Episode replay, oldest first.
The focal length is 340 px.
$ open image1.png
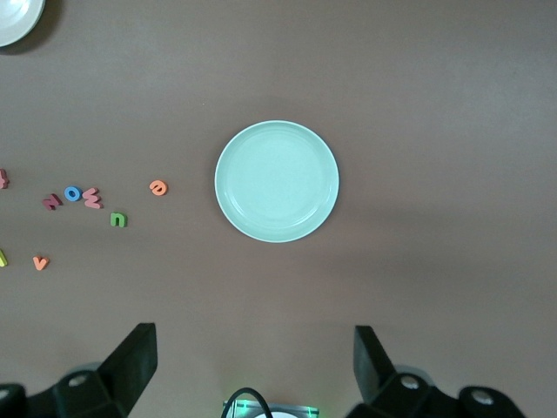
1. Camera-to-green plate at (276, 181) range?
56.0 centimeters
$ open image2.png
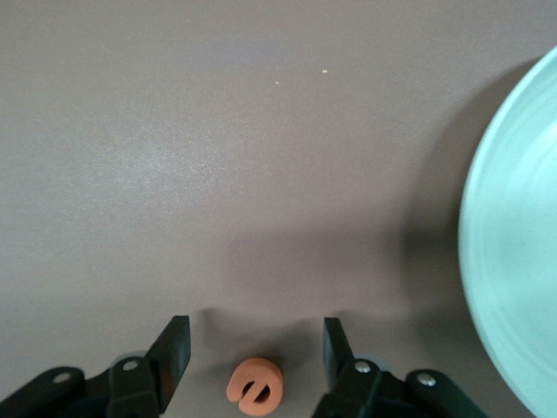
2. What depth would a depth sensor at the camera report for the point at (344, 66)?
16.4 centimeters
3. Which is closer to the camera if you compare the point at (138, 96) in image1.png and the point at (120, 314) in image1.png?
the point at (138, 96) in image1.png
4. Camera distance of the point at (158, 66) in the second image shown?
16.7 centimeters
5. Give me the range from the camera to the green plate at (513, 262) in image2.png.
15.6 centimeters
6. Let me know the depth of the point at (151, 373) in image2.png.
11.0 centimeters
